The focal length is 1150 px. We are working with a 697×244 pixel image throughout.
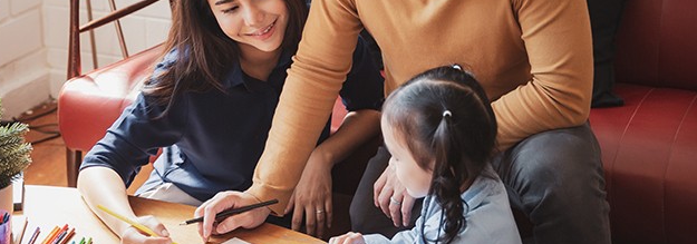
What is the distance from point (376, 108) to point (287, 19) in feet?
0.95

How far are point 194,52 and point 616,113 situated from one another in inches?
39.5

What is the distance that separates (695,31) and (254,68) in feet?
3.65

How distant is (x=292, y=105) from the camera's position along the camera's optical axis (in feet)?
6.62

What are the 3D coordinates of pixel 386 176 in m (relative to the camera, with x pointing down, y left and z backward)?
(0.09, -0.06, -1.98)

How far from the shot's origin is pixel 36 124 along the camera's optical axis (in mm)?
3551

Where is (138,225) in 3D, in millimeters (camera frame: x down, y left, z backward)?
(153, 309, -1696)

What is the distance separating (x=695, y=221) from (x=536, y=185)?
1.77 ft

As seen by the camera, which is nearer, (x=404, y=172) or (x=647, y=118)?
(x=404, y=172)

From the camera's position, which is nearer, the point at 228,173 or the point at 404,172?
the point at 404,172

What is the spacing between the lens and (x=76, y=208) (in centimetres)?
185

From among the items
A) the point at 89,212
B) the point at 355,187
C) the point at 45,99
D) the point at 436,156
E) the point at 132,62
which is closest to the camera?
the point at 436,156

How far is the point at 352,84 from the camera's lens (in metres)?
2.19

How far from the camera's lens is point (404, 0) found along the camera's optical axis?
2.03 metres

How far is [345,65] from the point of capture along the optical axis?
208cm

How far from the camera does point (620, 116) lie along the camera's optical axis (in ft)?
8.20

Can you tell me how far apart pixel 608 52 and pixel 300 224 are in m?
0.95

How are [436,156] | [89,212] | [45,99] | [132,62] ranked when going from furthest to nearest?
1. [45,99]
2. [132,62]
3. [89,212]
4. [436,156]

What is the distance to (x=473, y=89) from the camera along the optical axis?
61.1 inches

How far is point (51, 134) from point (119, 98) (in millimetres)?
929

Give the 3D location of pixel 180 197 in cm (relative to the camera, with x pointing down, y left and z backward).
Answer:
(14, 31, -213)

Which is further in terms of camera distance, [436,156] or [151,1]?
[151,1]

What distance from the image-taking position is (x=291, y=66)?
208cm
